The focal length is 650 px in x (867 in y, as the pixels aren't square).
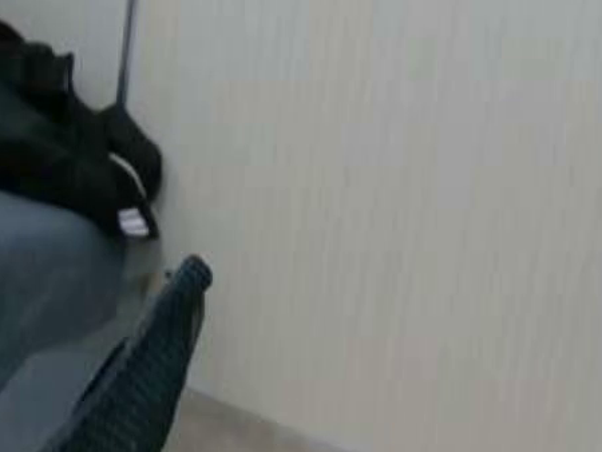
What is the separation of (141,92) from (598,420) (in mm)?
1055

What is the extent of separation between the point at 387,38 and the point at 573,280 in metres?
0.502

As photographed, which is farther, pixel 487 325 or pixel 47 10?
pixel 47 10

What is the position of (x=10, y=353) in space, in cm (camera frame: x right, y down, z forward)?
(-42.7, 14.8, 108.9)

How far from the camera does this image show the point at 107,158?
135.6cm

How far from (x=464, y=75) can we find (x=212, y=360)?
2.275 feet

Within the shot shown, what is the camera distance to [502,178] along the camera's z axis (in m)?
1.233

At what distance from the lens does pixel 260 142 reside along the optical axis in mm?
1394

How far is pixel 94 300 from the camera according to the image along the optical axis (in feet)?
4.128

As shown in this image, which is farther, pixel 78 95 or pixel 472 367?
pixel 78 95

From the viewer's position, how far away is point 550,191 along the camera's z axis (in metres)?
1.203

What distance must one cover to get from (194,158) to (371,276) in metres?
0.409

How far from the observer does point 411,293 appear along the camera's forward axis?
1.305 meters

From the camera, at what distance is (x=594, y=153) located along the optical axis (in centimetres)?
117.1

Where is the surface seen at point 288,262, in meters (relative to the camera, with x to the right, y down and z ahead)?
(-0.021, 0.059, 1.390)

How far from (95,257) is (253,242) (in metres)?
0.306

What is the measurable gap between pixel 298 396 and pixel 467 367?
36.1cm

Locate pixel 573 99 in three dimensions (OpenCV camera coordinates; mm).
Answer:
(506, -181, 1181)

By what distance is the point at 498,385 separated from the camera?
4.118 ft

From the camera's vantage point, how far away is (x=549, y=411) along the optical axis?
1.222m
